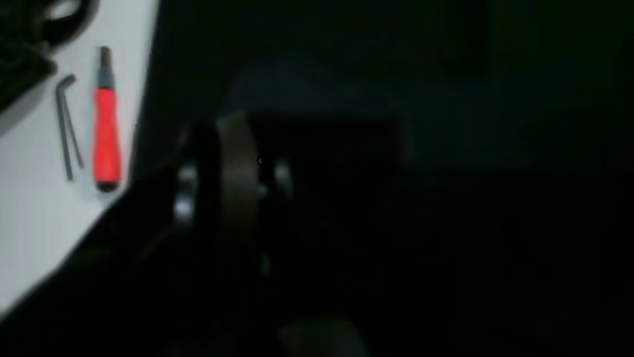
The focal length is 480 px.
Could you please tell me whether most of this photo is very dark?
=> Yes, most of it is.
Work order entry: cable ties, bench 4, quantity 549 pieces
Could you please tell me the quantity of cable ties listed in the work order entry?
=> The work order entry lists 549 pieces.
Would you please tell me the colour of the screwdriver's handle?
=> Mostly red.
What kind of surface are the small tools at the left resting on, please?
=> A plain white surface.
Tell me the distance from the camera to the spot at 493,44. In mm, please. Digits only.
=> 255
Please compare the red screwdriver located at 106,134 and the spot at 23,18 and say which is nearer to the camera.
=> red screwdriver located at 106,134
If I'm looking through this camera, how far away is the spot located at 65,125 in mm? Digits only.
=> 355
